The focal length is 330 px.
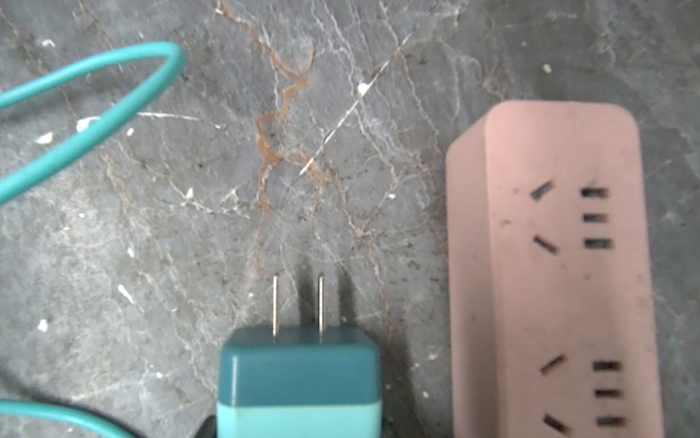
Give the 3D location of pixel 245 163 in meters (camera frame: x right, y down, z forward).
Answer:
(-0.035, -0.017, 0.109)

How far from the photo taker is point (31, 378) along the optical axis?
8.6cm

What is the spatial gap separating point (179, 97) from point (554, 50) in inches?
5.32

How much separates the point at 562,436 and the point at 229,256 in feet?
0.33

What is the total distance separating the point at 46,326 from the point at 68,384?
1.8cm

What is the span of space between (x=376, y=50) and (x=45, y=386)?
0.485 ft

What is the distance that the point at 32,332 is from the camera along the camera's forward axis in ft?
0.29

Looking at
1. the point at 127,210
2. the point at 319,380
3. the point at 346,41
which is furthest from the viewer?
the point at 346,41

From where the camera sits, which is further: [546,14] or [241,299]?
[546,14]

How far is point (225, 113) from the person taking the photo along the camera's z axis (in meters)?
0.11

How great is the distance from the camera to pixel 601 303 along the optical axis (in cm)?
9.6

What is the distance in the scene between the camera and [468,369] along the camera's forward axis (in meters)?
0.10

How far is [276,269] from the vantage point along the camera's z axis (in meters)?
0.11

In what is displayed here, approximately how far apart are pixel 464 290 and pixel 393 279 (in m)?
0.02

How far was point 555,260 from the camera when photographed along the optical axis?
95 mm

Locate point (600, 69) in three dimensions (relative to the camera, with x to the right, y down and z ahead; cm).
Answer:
(9.0, -5.0, 14.0)

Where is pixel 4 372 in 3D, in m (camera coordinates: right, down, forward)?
(-0.104, 0.043, 0.085)

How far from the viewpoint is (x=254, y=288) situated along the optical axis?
104 mm

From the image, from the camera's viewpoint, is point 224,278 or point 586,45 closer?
point 224,278

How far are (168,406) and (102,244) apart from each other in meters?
0.05

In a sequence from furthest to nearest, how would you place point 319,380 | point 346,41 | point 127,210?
point 346,41 → point 127,210 → point 319,380

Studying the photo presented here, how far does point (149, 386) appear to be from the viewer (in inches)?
3.66

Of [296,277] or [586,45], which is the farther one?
[586,45]
